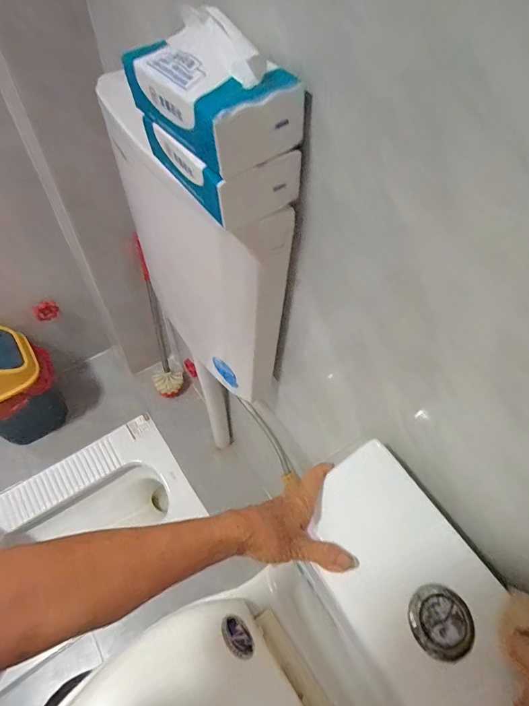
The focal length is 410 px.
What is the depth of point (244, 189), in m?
0.393
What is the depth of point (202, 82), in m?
0.322
